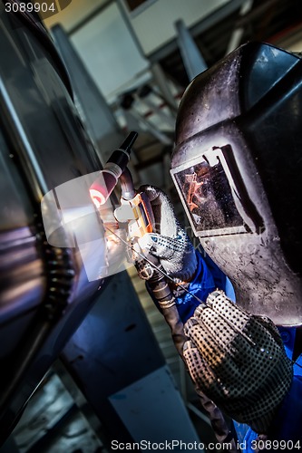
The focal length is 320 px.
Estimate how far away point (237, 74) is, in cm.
45.1
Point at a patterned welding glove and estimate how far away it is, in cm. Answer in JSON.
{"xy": [238, 361], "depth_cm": 39.5}
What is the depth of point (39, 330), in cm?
34.9
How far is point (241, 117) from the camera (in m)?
0.432
